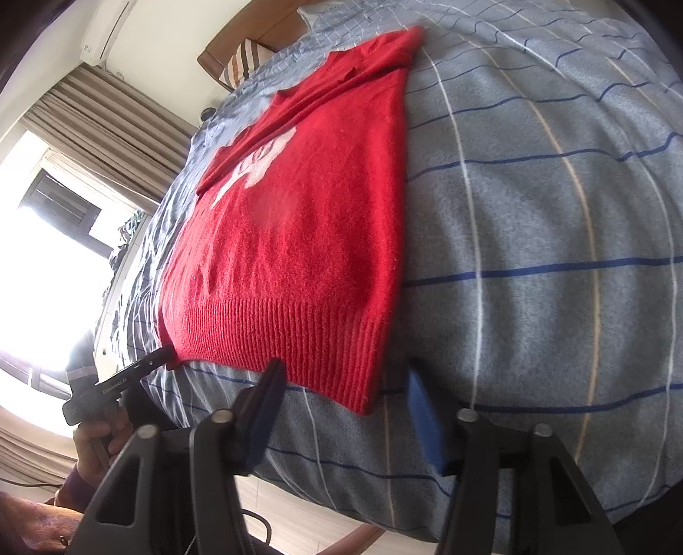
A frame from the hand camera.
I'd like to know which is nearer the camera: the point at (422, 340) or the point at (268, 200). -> the point at (422, 340)
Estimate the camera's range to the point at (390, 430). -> roughly 4.3 inches
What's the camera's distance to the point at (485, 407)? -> roughly 3.2 inches
